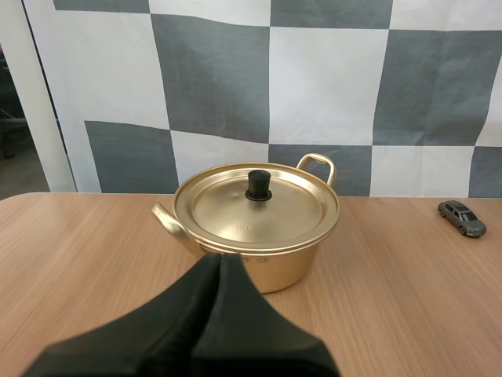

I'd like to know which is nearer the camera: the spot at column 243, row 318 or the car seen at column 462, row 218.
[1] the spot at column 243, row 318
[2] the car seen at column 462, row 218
[1]
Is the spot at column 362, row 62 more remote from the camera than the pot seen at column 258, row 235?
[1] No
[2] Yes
[2]
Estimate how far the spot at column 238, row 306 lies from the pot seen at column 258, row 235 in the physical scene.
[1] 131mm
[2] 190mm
[2]
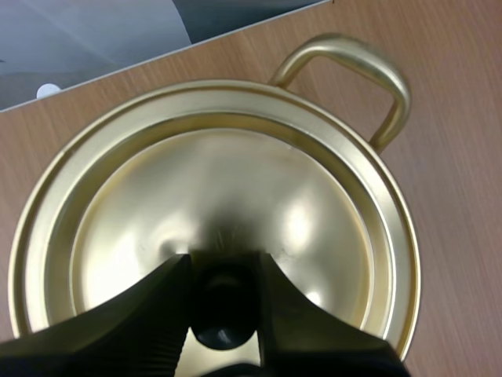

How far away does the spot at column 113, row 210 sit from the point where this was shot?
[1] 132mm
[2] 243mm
[1]
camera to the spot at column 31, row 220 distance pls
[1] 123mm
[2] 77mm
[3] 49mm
[1]
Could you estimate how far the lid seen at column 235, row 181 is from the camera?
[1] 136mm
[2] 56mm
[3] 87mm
[1]
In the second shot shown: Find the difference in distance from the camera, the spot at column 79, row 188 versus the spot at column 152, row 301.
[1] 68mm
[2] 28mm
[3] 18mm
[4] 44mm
[4]
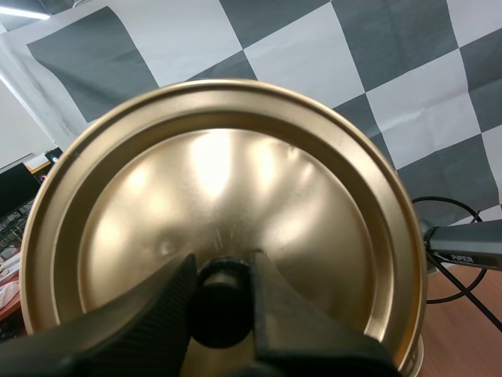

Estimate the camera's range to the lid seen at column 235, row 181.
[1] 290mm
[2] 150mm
[2]
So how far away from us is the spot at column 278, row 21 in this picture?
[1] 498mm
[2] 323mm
[1]
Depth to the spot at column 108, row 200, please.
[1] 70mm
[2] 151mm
[2]
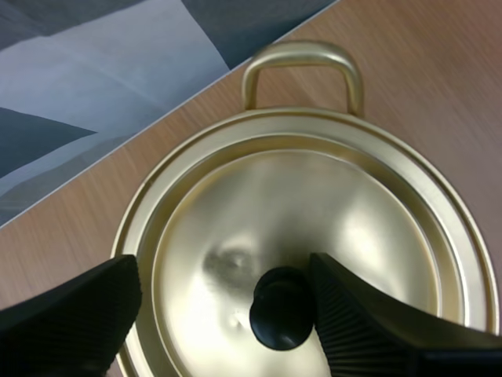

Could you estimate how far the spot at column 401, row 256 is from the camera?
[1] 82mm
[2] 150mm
[2]
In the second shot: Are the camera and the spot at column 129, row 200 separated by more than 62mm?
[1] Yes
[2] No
[1]
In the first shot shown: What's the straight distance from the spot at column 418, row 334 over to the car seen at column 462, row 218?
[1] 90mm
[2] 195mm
[2]
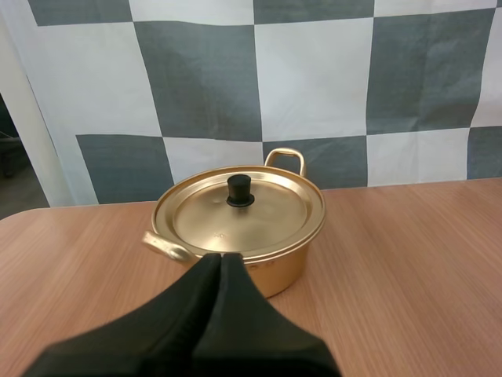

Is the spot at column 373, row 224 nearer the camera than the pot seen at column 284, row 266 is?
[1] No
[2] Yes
[1]
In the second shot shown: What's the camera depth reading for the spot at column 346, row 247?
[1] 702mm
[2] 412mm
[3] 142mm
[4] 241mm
[3]
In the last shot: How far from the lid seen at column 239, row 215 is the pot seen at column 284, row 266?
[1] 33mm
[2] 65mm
[2]
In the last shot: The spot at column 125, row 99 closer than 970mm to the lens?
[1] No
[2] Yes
[2]
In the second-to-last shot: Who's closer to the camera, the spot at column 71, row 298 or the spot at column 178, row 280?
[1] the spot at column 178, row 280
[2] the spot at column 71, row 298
[2]
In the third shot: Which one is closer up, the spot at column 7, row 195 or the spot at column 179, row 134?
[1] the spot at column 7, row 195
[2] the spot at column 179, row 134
[2]
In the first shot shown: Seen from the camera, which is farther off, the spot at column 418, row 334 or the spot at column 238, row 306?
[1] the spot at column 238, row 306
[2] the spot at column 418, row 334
[2]
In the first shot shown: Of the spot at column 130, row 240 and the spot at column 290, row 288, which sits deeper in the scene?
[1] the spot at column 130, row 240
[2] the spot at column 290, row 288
[1]
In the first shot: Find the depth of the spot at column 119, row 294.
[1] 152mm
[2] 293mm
[2]
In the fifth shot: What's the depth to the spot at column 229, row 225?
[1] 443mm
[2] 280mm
[2]
